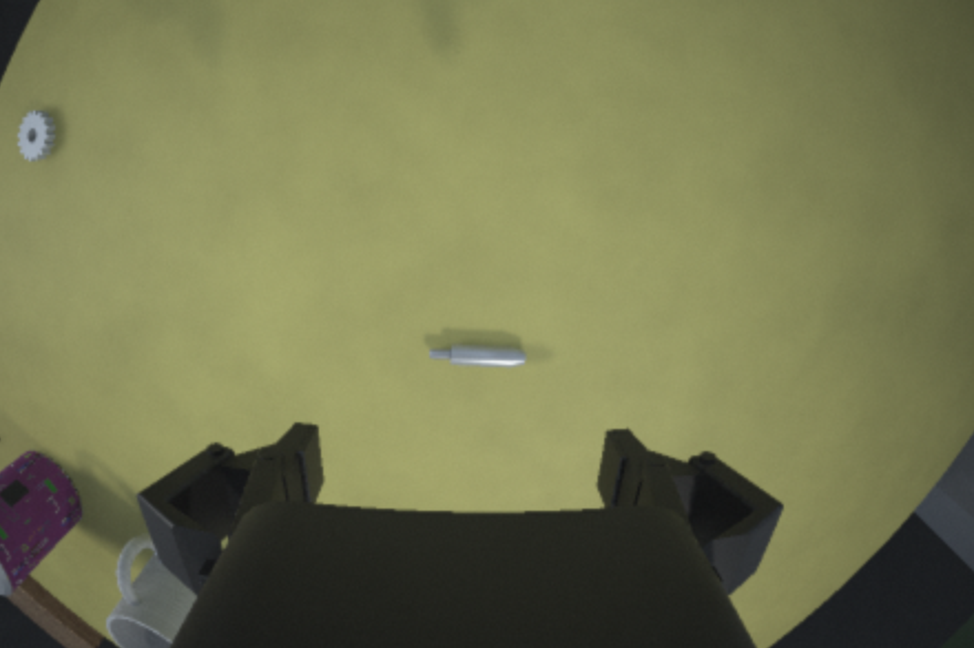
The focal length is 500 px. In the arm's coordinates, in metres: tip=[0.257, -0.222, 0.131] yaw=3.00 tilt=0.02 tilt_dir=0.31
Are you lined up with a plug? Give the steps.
Plug: pixel (481, 354)
Spot straight below the gripper: (465, 326)
Error right in the picture ~ 0.008 m
Error up in the picture ~ -0.011 m
Picture right, in the arm's axes = (cos(yaw), sin(yaw)) = (cos(3.00), sin(3.00)) = (-0.990, 0.141)
Picture up, in the arm's axes = (-sin(yaw), cos(yaw)) = (-0.141, -0.990)
Move = error right * picture right + error up * picture up = 0.008 * (-0.990, 0.141) + (-0.011) * (-0.141, -0.990) = (-0.006, 0.012) m
Target = tip + move = (0.257, -0.222) + (-0.006, 0.012) = (0.251, -0.210) m
Distance to move = sqrt((-0.006)**2 + 0.012**2) = 0.013 m
Lined up (within 0.02 m)? 0.013 < 0.02, so yes
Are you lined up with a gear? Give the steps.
Gear: pixel (36, 136)
Spot straight below the gripper: (465, 326)
Error right in the picture ~ -0.271 m
Error up in the picture ~ 0.114 m
Picture right, in the arm's axes = (cos(yaw), sin(yaw)) = (cos(3.00), sin(3.00)) = (-0.990, 0.141)
Picture up, in the arm's axes = (-sin(yaw), cos(yaw)) = (-0.141, -0.990)
Move = error right * picture right + error up * picture up = -0.271 * (-0.990, 0.141) + 0.114 * (-0.141, -0.990) = (0.252, -0.151) m
Target = tip + move = (0.257, -0.222) + (0.252, -0.151) = (0.509, -0.373) m
Distance to move = sqrt(0.252**2 + (-0.151)**2) = 0.294 m
Lined up (within 0.02 m)? 0.294 >= 0.02, so no
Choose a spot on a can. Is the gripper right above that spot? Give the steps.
Can: pixel (14, 520)
Spot straight below the gripper: (465, 326)
Error right in the picture ~ -0.311 m
Error up in the picture ~ -0.140 m
Picture right, in the arm's axes = (cos(yaw), sin(yaw)) = (cos(3.00), sin(3.00)) = (-0.990, 0.141)
Picture up, in the arm's axes = (-sin(yaw), cos(yaw)) = (-0.141, -0.990)
Move = error right * picture right + error up * picture up = -0.311 * (-0.990, 0.141) + (-0.140) * (-0.141, -0.990) = (0.328, 0.095) m
Target = tip + move = (0.257, -0.222) + (0.328, 0.095) = (0.585, -0.127) m
Distance to move = sqrt(0.328**2 + 0.095**2) = 0.341 m
Lined up (within 0.02 m)? 0.341 >= 0.02, so no
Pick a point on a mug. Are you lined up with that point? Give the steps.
Mug: pixel (147, 607)
Spot straight below the gripper: (465, 326)
Error right in the picture ~ -0.205 m
Error up in the picture ~ -0.188 m
Picture right, in the arm's axes = (cos(yaw), sin(yaw)) = (cos(3.00), sin(3.00)) = (-0.990, 0.141)
Picture up, in the arm's axes = (-sin(yaw), cos(yaw)) = (-0.141, -0.990)
Move = error right * picture right + error up * picture up = -0.205 * (-0.990, 0.141) + (-0.188) * (-0.141, -0.990) = (0.229, 0.157) m
Target = tip + move = (0.257, -0.222) + (0.229, 0.157) = (0.486, -0.065) m
Distance to move = sqrt(0.229**2 + 0.157**2) = 0.278 m
Lined up (within 0.02 m)? 0.278 >= 0.02, so no
